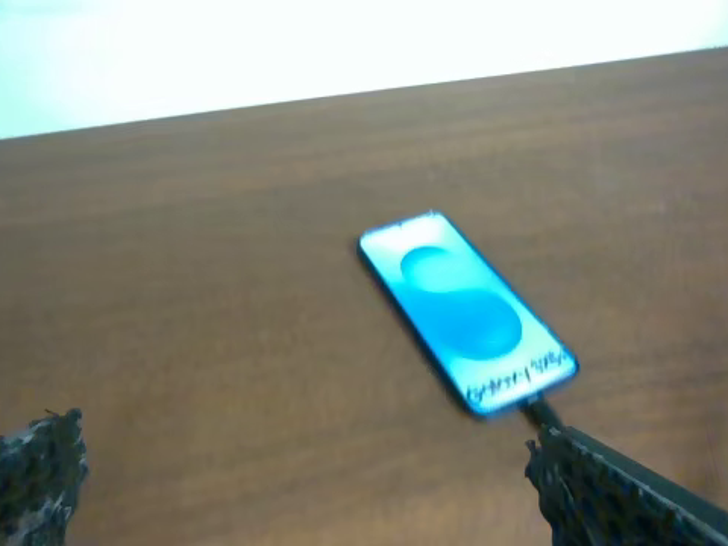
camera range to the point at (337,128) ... 502 millimetres.
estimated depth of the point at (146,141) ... 486 millimetres.
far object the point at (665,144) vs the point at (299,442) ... The point at (665,144).
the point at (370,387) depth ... 299 millimetres.
